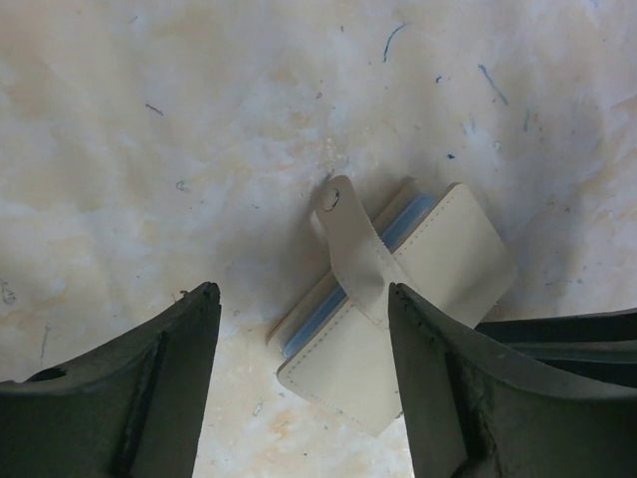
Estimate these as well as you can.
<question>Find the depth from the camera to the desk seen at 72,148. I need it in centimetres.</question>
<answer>15.9</answer>
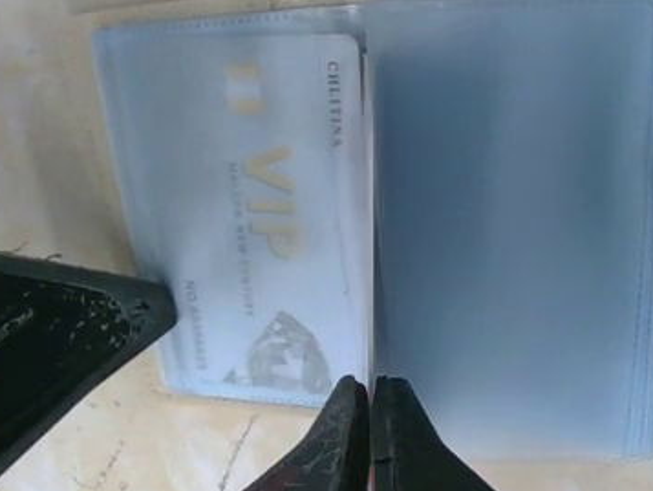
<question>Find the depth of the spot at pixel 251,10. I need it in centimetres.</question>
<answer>18.3</answer>
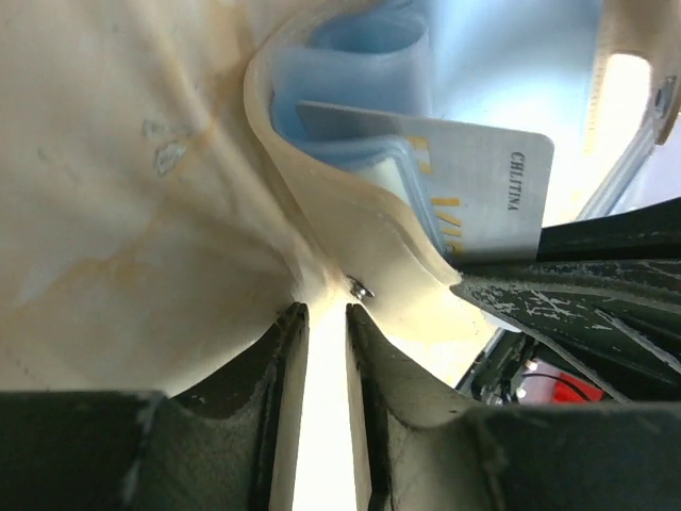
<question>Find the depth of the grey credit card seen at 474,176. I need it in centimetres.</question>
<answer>9.5</answer>
